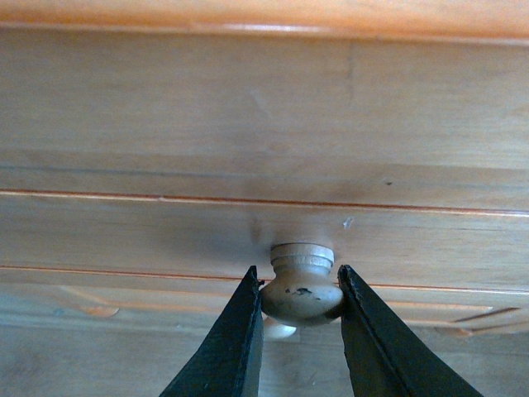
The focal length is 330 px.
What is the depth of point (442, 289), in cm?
13.7
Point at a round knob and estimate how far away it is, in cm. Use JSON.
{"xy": [300, 298], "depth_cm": 8.2}
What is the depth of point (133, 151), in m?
0.06
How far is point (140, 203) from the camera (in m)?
0.07
